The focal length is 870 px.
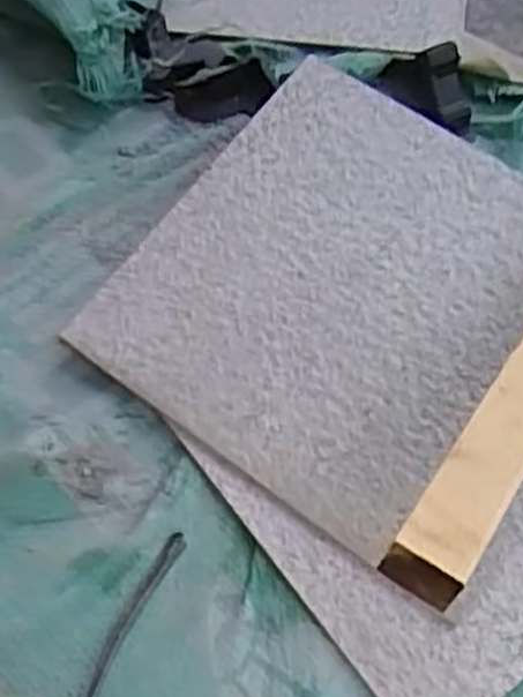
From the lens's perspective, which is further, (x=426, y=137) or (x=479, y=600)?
(x=426, y=137)

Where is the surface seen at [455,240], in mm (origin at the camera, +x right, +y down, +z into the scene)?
(128, -70, 589)

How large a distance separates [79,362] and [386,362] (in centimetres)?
20.5

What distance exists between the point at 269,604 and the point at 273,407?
12.1cm

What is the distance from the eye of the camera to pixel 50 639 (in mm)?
478

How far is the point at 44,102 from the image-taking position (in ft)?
2.459

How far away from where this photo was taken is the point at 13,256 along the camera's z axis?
64.9 cm

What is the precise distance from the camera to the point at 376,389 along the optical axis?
21.55 inches

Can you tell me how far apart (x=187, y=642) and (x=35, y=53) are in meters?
0.562

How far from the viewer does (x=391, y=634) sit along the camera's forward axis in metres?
0.483

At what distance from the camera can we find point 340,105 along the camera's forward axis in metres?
0.655

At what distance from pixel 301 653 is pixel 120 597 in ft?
0.358

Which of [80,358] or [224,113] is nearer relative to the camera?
[80,358]

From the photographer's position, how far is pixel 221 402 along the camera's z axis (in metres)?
0.550

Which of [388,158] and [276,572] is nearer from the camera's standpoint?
[276,572]

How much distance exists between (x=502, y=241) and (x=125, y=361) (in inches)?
10.23

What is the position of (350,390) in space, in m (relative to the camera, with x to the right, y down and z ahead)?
(0.055, 0.027, 0.546)

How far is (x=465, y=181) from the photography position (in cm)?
60.9

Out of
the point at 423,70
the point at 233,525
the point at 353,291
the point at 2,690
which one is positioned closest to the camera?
the point at 2,690

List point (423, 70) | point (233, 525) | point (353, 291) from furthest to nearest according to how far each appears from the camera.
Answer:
point (423, 70)
point (353, 291)
point (233, 525)

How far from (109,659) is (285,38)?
1.754 feet

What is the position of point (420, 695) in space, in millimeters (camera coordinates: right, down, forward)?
(88, 191, 468)

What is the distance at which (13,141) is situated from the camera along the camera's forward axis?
73.5 centimetres
